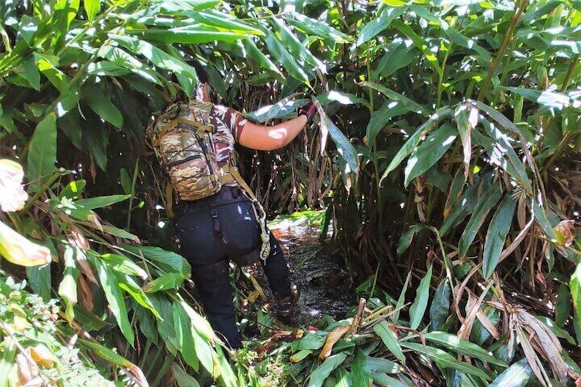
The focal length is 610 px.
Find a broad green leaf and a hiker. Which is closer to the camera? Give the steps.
Broad green leaf: pixel (188, 35), depth ≈ 231.6 cm
Hiker: pixel (224, 208), depth ≈ 304.3 cm
Compare the depths: 231.6 < 304.3
Closer to the camera: broad green leaf
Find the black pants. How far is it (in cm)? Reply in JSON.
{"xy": [221, 245], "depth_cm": 306.8}
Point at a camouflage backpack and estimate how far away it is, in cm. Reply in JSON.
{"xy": [187, 149], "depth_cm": 286.2}
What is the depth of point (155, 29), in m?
2.347
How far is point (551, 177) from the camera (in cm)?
310.8
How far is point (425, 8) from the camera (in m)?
2.680
